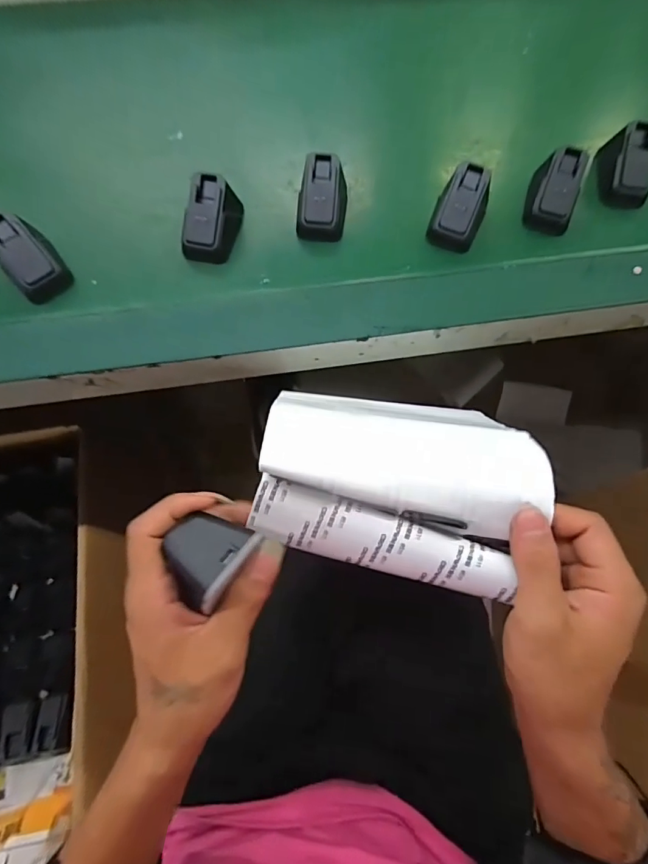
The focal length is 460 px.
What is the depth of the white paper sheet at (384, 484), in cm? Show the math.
Opposite edges: (261, 443), (551, 520)
Actual size ≈ 17.4 cm
Size in pixels = √((551 − 261)² + (520 − 443)²) = 300 px
Distance from the camera = focal length × actual size ÷ size in pixels = 460 × 17.4 ÷ 300 = 26.7 cm
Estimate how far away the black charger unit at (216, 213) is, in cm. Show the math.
Opposite edges: (219, 175), (205, 262)
Actual size ≈ 7.8 cm
Size in pixels = √((219 − 205)² + (262 − 175)²) = 88 px
Distance from the camera = focal length × actual size ÷ size in pixels = 460 × 7.8 ÷ 88 = 40.8 cm
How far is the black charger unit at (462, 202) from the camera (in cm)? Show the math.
Opposite edges: (477, 164), (445, 249)
Actual size ≈ 8.2 cm
Size in pixels = √((477 − 445)² + (249 − 164)²) = 91 px
Distance from the camera = focal length × actual size ÷ size in pixels = 460 × 8.2 ÷ 91 = 41.5 cm
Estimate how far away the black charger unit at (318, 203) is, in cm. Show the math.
Opposite edges: (326, 153), (319, 241)
Actual size ≈ 8.0 cm
Size in pixels = √((326 − 319)² + (241 − 153)²) = 88 px
Distance from the camera = focal length × actual size ÷ size in pixels = 460 × 8.0 ÷ 88 = 41.8 cm
